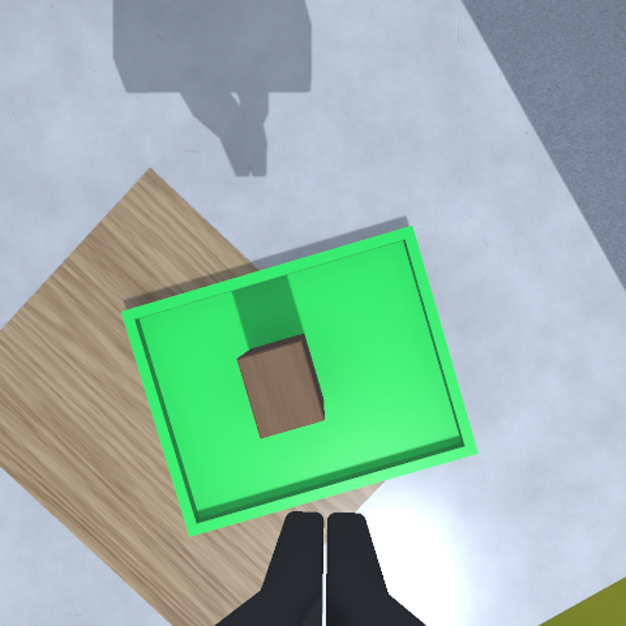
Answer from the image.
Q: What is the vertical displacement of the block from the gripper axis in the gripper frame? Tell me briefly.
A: 1.3 centimetres up in the wrist view.
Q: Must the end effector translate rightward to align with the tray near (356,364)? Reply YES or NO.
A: YES
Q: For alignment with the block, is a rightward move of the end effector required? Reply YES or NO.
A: NO
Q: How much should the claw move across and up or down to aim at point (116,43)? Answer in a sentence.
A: That's 13.9 centimetres left and 22.8 centimetres up.
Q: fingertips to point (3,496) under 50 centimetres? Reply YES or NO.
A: YES
